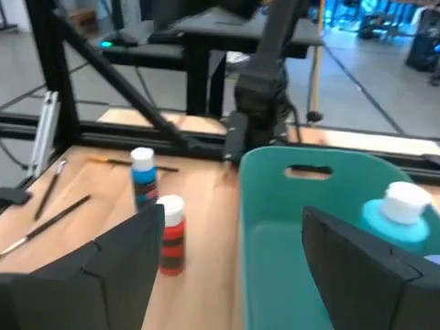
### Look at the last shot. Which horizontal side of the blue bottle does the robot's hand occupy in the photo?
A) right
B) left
B)

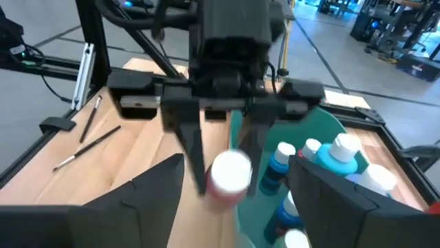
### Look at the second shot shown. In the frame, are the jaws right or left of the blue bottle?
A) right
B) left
B)

